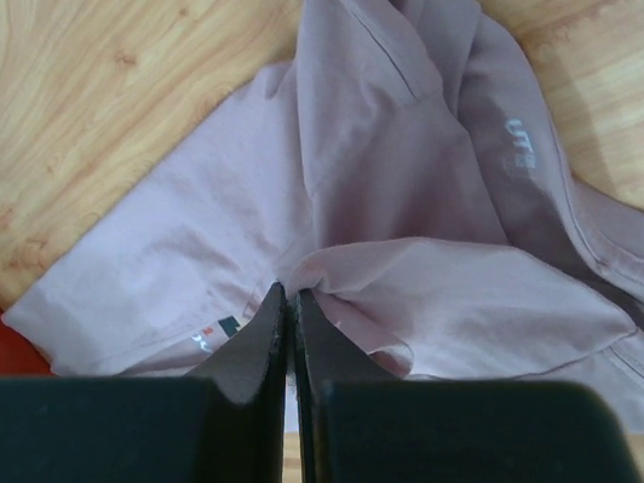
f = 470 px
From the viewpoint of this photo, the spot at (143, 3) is 0.240 m away.
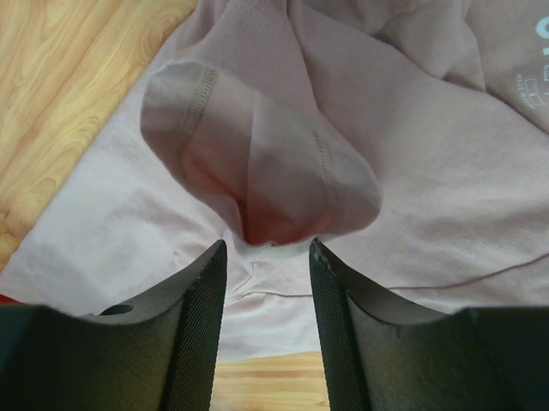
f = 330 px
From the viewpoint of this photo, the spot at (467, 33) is 0.111 m away.
